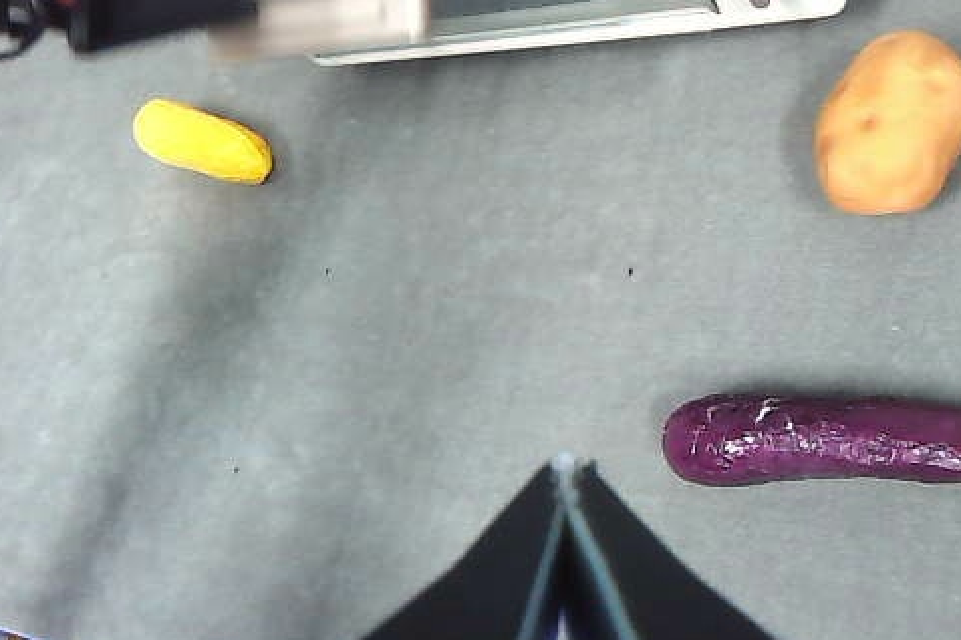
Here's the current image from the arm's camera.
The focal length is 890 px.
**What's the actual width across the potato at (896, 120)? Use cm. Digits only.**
6.3

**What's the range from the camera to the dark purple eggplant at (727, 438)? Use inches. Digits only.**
15.4

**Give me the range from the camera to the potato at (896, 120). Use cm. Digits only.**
39.5

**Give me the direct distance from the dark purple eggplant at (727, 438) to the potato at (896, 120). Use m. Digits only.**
0.158

